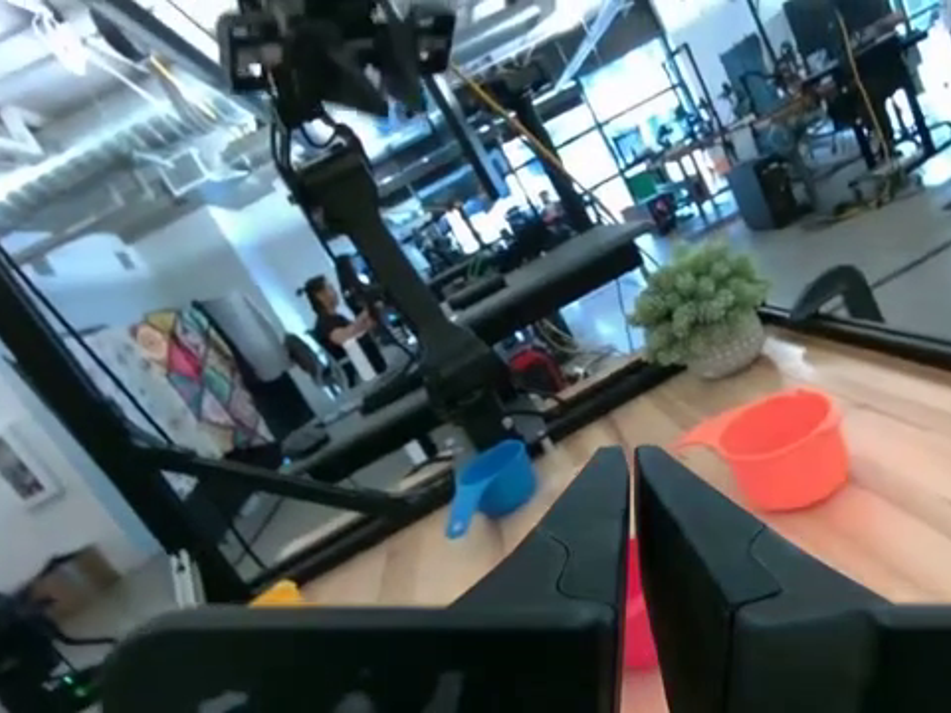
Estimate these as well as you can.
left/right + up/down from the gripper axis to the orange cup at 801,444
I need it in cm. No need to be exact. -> 14 centimeters to the right and 14 centimeters down
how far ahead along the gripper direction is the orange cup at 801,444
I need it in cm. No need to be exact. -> 27 centimeters
